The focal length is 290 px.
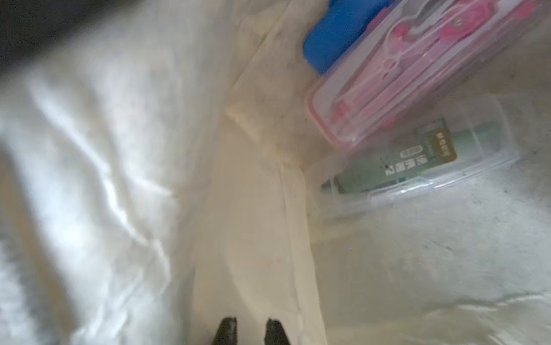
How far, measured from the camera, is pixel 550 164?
0.131 m

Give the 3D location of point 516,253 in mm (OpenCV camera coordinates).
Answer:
(105, 33, 135)

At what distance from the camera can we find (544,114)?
0.433 ft

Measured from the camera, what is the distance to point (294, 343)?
15.8cm

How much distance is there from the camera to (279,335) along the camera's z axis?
8.3 cm

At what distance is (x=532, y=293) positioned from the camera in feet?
0.430

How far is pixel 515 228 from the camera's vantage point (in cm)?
13.5

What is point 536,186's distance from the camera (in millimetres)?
133

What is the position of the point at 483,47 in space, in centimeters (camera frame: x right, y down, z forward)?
(9.5, -5.4, 13.8)

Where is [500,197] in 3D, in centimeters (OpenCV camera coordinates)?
(10.1, 1.0, 13.7)

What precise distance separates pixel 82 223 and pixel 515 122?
16.8cm

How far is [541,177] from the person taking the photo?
132 mm

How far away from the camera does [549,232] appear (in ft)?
0.427
